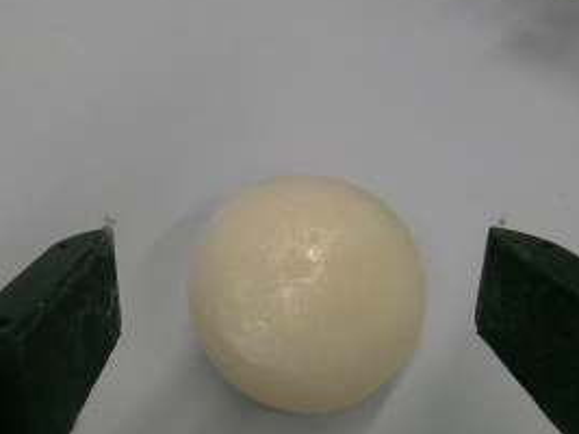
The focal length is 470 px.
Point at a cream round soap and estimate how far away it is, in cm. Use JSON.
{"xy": [309, 283], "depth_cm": 12.2}
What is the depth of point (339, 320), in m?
0.119
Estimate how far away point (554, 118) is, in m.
0.196
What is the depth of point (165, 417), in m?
0.140
